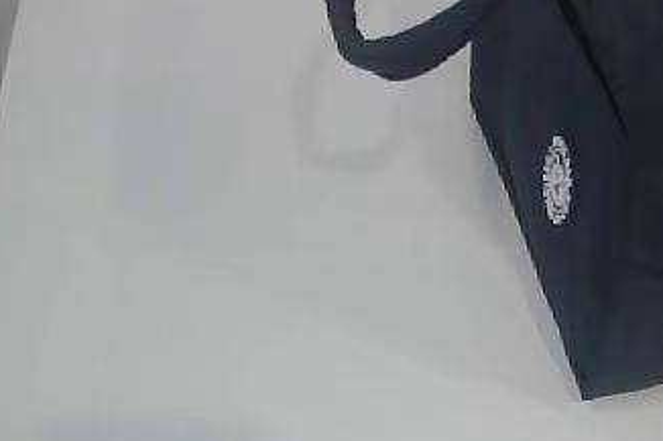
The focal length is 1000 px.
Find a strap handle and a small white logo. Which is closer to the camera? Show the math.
Strap handle: pixel (409, 53), depth: about 36.8 cm
Small white logo: pixel (558, 169), depth: about 40.9 cm
Compare the depths: 36.8 < 40.9
Closer: strap handle
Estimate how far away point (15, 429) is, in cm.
48.0
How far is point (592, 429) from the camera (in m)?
0.425
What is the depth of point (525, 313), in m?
0.468
